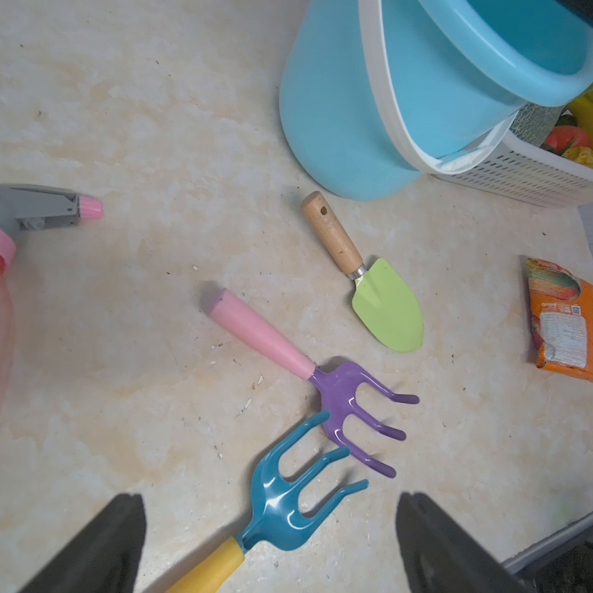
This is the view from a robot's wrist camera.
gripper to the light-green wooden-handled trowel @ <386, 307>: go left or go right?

That's right.

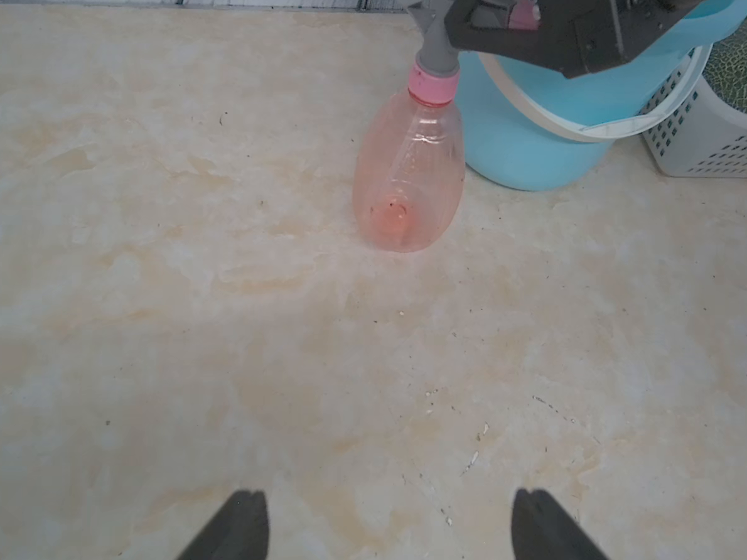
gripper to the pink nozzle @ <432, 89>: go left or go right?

That's right.

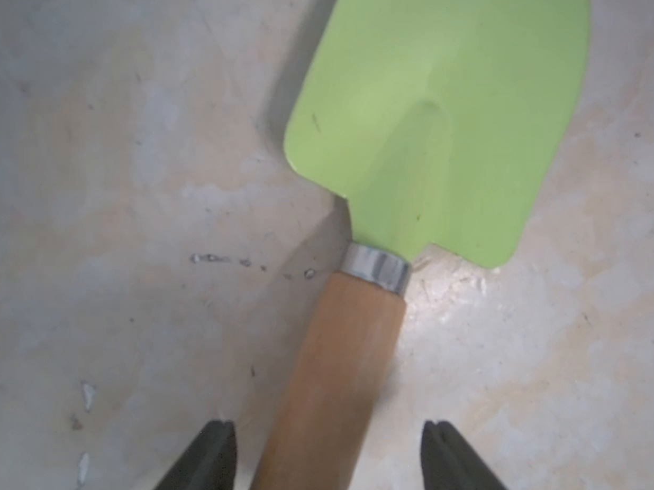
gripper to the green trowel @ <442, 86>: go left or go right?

That's right.

